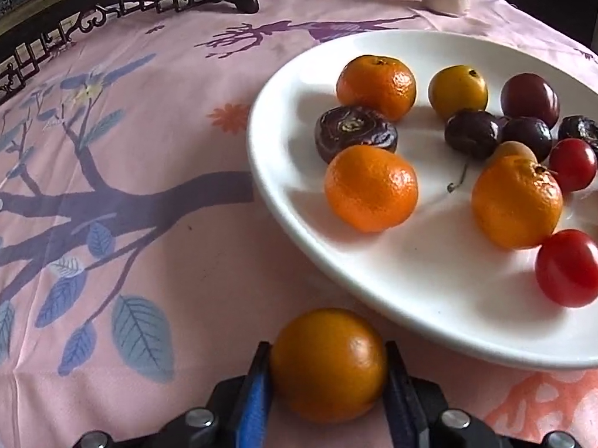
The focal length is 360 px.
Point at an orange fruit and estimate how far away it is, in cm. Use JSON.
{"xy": [329, 365], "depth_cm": 9.6}
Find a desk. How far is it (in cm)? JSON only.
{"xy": [91, 298], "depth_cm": 14.0}
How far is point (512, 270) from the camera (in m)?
0.142
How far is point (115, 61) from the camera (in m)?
0.290
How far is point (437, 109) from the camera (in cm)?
19.1
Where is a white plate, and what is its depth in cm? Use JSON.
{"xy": [443, 309], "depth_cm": 12.7}
